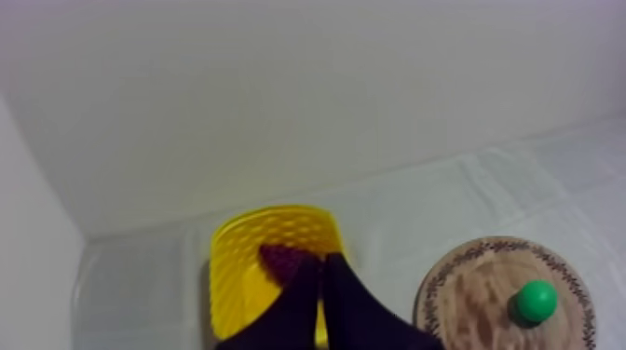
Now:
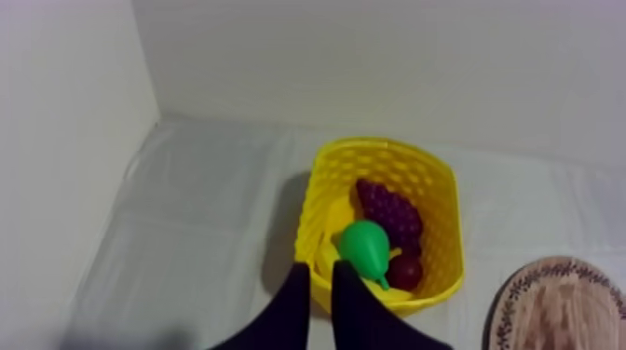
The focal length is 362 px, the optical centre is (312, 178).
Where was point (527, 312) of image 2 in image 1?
[450, 302]
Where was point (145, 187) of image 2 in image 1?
[92, 309]
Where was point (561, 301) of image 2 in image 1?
[483, 279]
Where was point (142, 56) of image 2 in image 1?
[51, 197]
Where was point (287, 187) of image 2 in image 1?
[204, 273]
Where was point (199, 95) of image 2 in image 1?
[110, 215]
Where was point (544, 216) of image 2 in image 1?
[443, 211]
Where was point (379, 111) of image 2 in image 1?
[262, 178]
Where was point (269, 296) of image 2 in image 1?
out of view
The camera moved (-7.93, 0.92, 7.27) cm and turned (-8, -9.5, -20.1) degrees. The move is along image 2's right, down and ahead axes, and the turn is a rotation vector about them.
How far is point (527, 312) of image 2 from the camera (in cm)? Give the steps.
Match in image 1: (450, 302)
Lens distortion: too large to triangulate
Depth by eye ≈ 42.3 cm
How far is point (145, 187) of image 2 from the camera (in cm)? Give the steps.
Match in image 1: (92, 309)
Lens distortion: too large to triangulate
Depth by eye ≈ 55.1 cm
